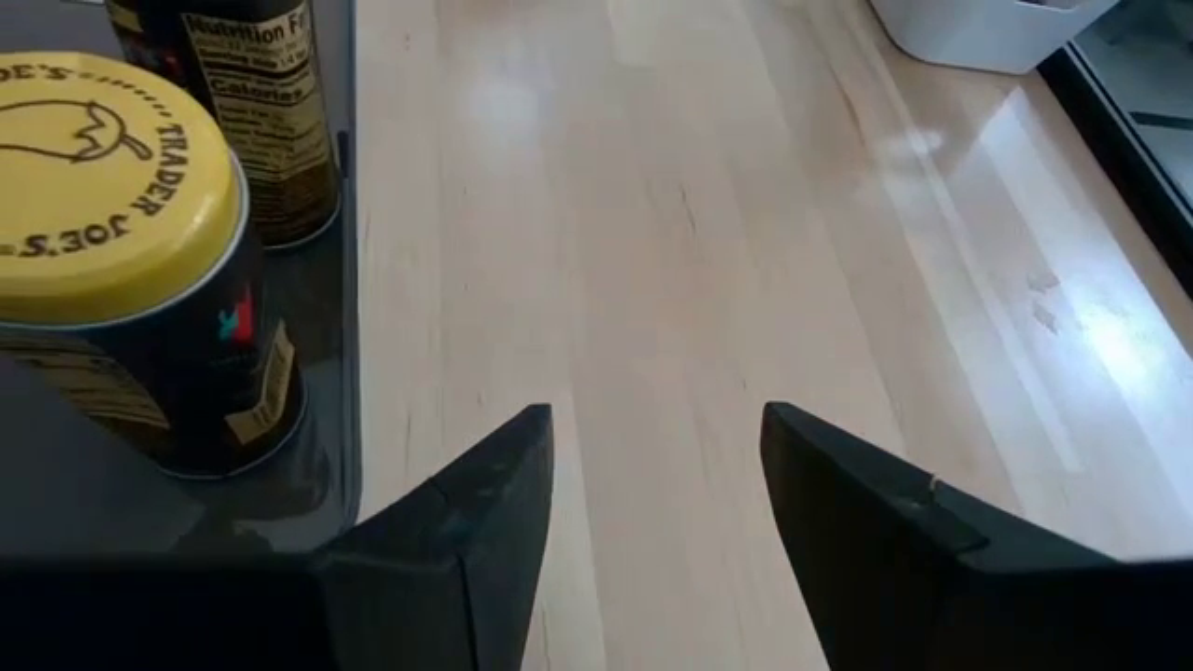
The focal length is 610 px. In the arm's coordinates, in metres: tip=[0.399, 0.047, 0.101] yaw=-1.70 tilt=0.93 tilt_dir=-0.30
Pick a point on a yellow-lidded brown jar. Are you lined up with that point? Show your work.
Yellow-lidded brown jar: pixel (142, 325)
Going straight down, the gripper lands at: (553, 554)
Offset right in the image ≈ -0.087 m
Offset up in the image ≈ 0.012 m
Image right, in the arm's axes = (cos(yaw), sin(yaw)) = (cos(-1.70), sin(-1.70)) = (-0.129, -0.992)
Image up, in the arm's axes = (-sin(yaw), cos(yaw)) = (0.992, -0.129)
Move = offset right · image right + offset up · image up = -0.087 · (-0.129, -0.992) + 0.012 · (0.992, -0.129) = (0.023, 0.085) m
Goal = tip + move = (0.399, 0.047) + (0.023, 0.085) = (0.422, 0.132) m
Distance to move = √(0.023² + 0.085²) = 0.088 m
Lined up (within 0.02 m)? 0.088 ≥ 0.02, so no
